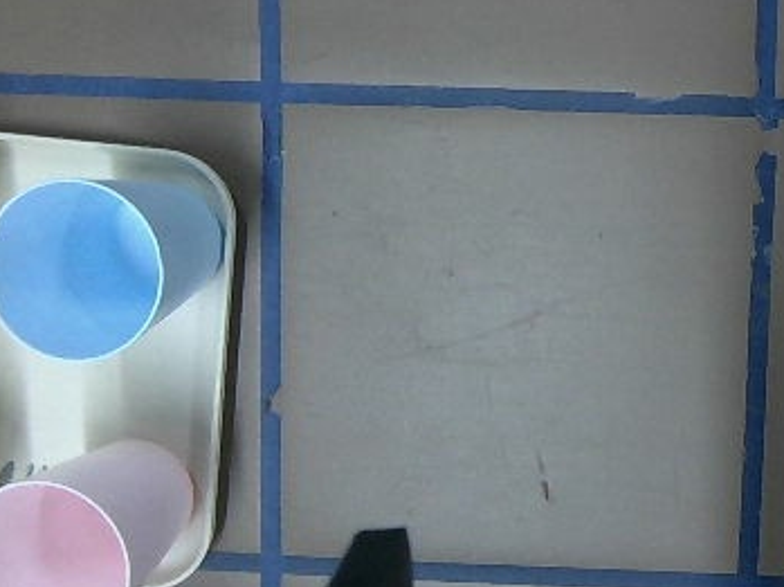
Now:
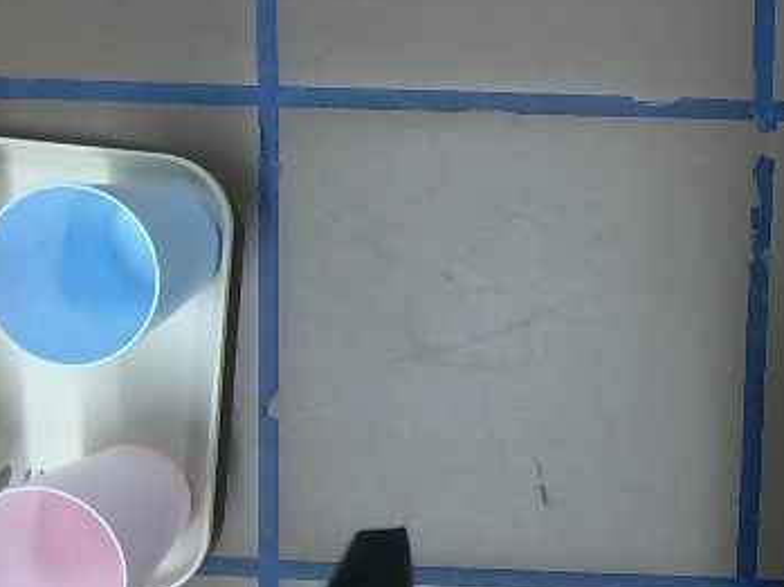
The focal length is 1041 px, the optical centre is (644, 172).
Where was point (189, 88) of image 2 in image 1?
[192, 84]
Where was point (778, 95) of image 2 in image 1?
[780, 92]
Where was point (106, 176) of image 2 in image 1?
[109, 171]
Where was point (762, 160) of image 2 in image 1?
[764, 157]
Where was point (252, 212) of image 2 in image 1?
[255, 208]
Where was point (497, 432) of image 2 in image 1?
[499, 429]
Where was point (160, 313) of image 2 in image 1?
[163, 309]
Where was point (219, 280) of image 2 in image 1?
[221, 276]
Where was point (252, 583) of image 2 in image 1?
[254, 579]
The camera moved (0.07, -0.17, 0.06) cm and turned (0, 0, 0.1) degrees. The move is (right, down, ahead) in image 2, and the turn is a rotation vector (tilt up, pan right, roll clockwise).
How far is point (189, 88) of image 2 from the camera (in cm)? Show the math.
Same point in image 1: (192, 84)
Lens distortion: small
Without the rotation = (192, 84) rotated by (0, 0, -0.1) degrees = (192, 85)
Parallax in x = 192 - 189 = 3 px, too small to triangulate
Estimated depth ≈ 50.3 cm
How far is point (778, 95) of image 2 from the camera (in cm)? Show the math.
Same point in image 1: (780, 92)
Lens distortion: small
Without the rotation = (780, 92) rotated by (0, 0, -0.1) degrees = (780, 92)
Parallax in y = 92 - 95 = -3 px, too small to triangulate
Estimated depth ≈ 49.7 cm
